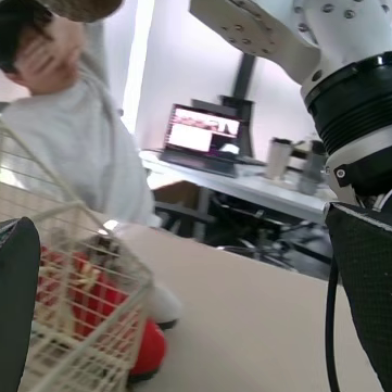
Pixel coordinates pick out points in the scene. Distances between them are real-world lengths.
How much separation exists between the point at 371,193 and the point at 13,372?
215mm

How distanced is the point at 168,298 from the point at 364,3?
0.287 m

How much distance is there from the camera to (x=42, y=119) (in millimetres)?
978

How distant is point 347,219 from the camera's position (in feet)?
0.322

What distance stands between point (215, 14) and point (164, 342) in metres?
0.253

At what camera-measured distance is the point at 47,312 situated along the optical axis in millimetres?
348

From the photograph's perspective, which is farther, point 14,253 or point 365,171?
point 365,171

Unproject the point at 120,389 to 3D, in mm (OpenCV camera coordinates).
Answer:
(-56, 147, 323)

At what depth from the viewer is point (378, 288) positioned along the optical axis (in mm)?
84

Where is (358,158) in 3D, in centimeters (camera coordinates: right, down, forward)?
(8.6, -2.0, 24.4)

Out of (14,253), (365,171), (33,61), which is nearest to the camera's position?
(14,253)

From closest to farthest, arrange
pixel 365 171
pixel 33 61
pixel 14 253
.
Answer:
pixel 14 253, pixel 365 171, pixel 33 61

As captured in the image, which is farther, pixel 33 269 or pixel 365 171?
pixel 365 171

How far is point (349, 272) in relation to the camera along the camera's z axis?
0.096 metres

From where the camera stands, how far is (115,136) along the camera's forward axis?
1133 mm

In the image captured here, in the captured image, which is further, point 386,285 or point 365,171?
point 365,171

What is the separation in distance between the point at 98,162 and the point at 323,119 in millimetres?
861

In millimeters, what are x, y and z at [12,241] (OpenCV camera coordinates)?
(-34, 9, 78)

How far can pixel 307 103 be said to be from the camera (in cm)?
27.1

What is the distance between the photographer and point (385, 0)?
25.6 cm

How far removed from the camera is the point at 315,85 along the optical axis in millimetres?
262

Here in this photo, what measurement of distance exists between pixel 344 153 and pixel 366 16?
0.250 ft

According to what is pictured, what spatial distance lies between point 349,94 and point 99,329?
185 mm
